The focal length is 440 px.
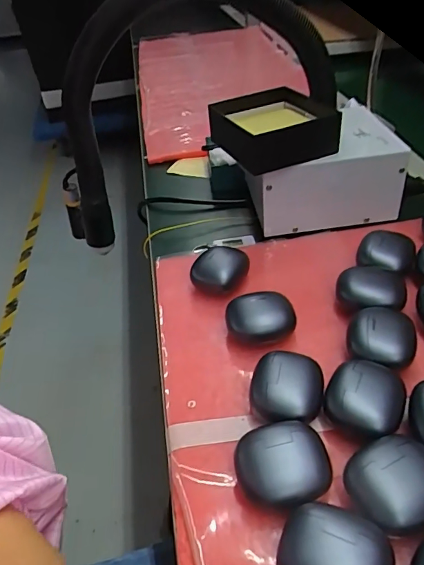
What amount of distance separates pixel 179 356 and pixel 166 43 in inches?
51.37

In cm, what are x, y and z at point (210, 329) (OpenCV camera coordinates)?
(-0.2, 4.2, 40.0)

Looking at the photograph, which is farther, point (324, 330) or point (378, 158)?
point (378, 158)

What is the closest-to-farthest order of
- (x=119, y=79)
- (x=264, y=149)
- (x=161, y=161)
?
(x=264, y=149) → (x=161, y=161) → (x=119, y=79)

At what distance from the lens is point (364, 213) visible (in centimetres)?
48.9

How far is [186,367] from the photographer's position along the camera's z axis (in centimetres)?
36.7

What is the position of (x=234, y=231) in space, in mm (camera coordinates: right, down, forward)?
(27, -62, 536)

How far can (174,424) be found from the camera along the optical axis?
0.327 metres

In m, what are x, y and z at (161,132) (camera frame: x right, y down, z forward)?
(-0.087, -0.260, 0.770)

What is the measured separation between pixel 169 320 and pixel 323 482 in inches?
7.90

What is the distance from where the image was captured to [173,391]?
34.6cm

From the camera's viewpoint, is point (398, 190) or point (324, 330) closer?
point (324, 330)

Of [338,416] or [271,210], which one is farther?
[271,210]

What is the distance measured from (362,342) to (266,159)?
0.195m

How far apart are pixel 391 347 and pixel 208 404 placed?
5.60 inches

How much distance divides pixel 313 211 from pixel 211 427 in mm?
267

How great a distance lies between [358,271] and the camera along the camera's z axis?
398 millimetres

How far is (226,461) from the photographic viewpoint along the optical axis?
0.984 feet

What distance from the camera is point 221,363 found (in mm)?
366

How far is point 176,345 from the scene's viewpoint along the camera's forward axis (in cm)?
38.9

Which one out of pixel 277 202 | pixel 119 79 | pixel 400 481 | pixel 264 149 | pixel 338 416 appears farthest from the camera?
pixel 119 79

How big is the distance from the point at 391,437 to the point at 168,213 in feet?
1.337

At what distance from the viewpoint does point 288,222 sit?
19.25 inches
